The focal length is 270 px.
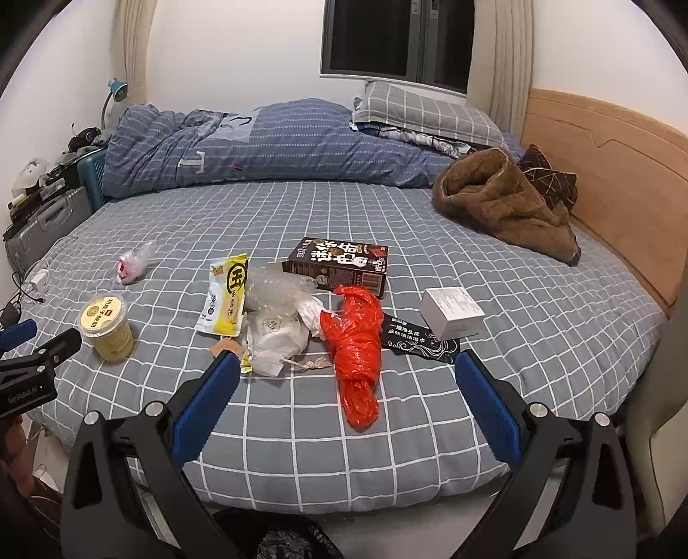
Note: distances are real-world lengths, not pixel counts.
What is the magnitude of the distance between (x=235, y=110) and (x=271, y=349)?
1.253m

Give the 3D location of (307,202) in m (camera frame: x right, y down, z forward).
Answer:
(-0.125, -0.230, 0.751)

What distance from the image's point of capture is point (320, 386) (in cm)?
26.7

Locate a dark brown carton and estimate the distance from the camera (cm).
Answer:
(340, 264), 38.5 cm

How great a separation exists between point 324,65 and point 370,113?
0.475 meters

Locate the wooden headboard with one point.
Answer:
(602, 171)

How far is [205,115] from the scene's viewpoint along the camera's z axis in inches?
33.78

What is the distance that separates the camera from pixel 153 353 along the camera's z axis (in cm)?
27.5

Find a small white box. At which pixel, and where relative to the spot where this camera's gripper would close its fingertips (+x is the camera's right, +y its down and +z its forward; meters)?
[452, 311], offset (0.134, 0.005, 0.204)

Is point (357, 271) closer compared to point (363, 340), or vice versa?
point (363, 340)

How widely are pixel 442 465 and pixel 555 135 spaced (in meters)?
1.355

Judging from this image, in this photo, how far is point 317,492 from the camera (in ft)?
0.628

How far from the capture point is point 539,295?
1.358 feet

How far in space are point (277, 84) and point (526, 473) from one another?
55.88 inches

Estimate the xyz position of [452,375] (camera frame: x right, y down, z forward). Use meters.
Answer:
(0.123, 0.115, 0.290)

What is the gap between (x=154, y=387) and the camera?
0.236 metres

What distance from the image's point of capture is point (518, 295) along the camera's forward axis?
416mm

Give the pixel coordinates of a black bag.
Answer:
(280, 542)

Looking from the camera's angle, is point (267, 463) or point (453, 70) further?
point (453, 70)

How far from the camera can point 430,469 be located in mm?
209

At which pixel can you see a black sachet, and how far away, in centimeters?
(413, 340), 33.4 centimeters

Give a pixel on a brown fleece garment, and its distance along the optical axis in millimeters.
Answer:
(499,206), 593 millimeters
